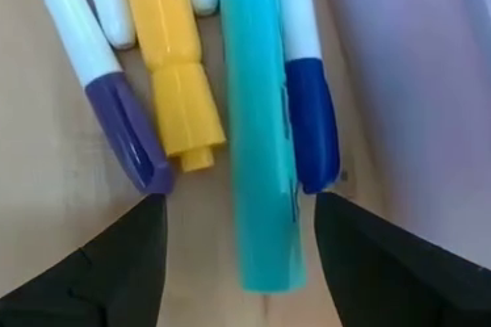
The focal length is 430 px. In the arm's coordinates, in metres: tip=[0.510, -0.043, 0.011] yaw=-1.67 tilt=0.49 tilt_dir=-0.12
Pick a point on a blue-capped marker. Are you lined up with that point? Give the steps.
Blue-capped marker: at (305, 80)
Spot straight below the gripper: (250, 215)
Error right in the picture ≈ 0.016 m
Error up in the picture ≈ 0.036 m
Picture right, in the arm's axes = (cos(yaw), sin(yaw)) = (cos(-1.67), sin(-1.67)) = (-0.099, -0.995)
Picture up, in the arm's axes = (-sin(yaw), cos(yaw)) = (0.995, -0.099)
Move = error right × picture right + error up × picture up = 0.016 × (-0.099, -0.995) + 0.036 × (0.995, -0.099) = (0.034, -0.019) m
New position = tip + move = (0.510, -0.043) + (0.034, -0.019) = (0.544, -0.062) m
Length of the move = √(0.034² + (-0.019)²) = 0.039 m
Lined up (within 0.02 m)? 0.039 ≥ 0.02, so no
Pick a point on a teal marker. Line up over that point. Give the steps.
Teal marker: at (257, 107)
Spot straight below the gripper: (250, 215)
Error right in the picture ≈ 0.002 m
Error up in the picture ≈ 0.028 m
Picture right, in the arm's axes = (cos(yaw), sin(yaw)) = (cos(-1.67), sin(-1.67)) = (-0.099, -0.995)
Picture up, in the arm's axes = (-sin(yaw), cos(yaw)) = (0.995, -0.099)
Move = error right × picture right + error up × picture up = 0.002 × (-0.099, -0.995) + 0.028 × (0.995, -0.099) = (0.028, -0.005) m
New position = tip + move = (0.510, -0.043) + (0.028, -0.005) = (0.538, -0.048) m
Length of the move = √(0.028² + (-0.005)²) = 0.028 m
Lined up to begin with (within 0.02 m)? 0.028 ≥ 0.02, so no
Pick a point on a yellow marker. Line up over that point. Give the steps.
Yellow marker: at (166, 34)
Spot straight below the gripper: (250, 215)
Error right in the picture ≈ -0.022 m
Error up in the picture ≈ 0.048 m
Picture right, in the arm's axes = (cos(yaw), sin(yaw)) = (cos(-1.67), sin(-1.67)) = (-0.099, -0.995)
Picture up, in the arm's axes = (-sin(yaw), cos(yaw)) = (0.995, -0.099)
Move = error right × picture right + error up × picture up = -0.022 × (-0.099, -0.995) + 0.048 × (0.995, -0.099) = (0.050, 0.017) m
New position = tip + move = (0.510, -0.043) + (0.050, 0.017) = (0.560, -0.026) m
Length of the move = √(0.050² + 0.017²) = 0.053 m
Lined up to begin with (within 0.02 m)? 0.053 ≥ 0.02, so no
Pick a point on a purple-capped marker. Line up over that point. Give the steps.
Purple-capped marker: at (101, 75)
Spot straight below the gripper: (250, 215)
Error right in the picture ≈ -0.040 m
Error up in the picture ≈ 0.038 m
Picture right, in the arm's axes = (cos(yaw), sin(yaw)) = (cos(-1.67), sin(-1.67)) = (-0.099, -0.995)
Picture up, in the arm's axes = (-sin(yaw), cos(yaw)) = (0.995, -0.099)
Move = error right × picture right + error up × picture up = -0.040 × (-0.099, -0.995) + 0.038 × (0.995, -0.099) = (0.042, 0.036) m
New position = tip + move = (0.510, -0.043) + (0.042, 0.036) = (0.552, -0.007) m
Length of the move = √(0.042² + 0.036²) = 0.055 m
Lined up to begin with (within 0.02 m)? 0.055 ≥ 0.02, so no
